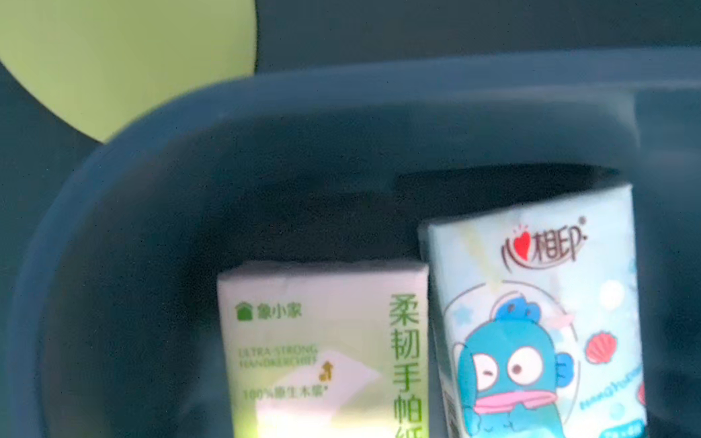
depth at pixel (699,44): 134 mm
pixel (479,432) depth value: 110 mm
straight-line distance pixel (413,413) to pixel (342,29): 101 mm
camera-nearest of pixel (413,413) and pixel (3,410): Pixel (413,413)
